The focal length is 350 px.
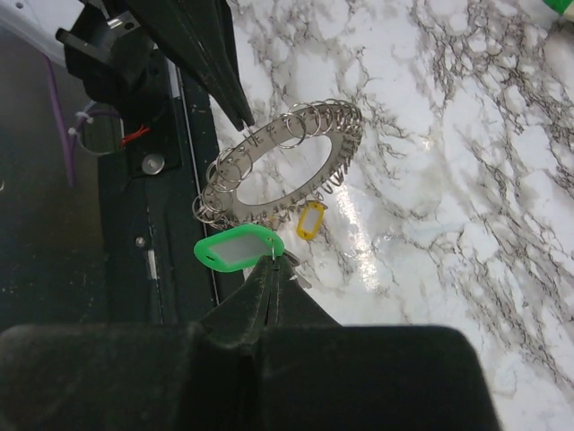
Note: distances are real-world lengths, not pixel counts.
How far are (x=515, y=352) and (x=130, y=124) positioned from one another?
20.33 inches

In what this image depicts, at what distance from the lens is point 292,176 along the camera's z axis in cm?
42.7

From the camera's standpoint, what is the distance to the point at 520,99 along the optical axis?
422 millimetres

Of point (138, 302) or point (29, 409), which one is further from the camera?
point (138, 302)

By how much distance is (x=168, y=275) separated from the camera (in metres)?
0.406

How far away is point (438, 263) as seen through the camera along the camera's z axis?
1.227ft

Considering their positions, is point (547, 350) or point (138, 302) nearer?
point (547, 350)

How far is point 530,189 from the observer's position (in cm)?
38.7

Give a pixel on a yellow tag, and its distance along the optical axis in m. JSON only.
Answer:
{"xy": [310, 220], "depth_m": 0.396}

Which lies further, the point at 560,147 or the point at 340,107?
the point at 560,147

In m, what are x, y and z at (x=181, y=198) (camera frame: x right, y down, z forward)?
(-0.133, -0.023, 0.436)

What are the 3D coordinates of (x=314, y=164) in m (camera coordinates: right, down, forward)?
(0.030, -0.064, 0.428)

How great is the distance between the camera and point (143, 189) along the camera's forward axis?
0.443 m

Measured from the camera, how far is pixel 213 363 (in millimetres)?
44

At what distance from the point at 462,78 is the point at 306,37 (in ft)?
0.709

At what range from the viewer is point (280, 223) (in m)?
0.403

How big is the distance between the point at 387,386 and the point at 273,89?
0.479 meters

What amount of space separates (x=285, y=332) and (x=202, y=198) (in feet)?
0.723
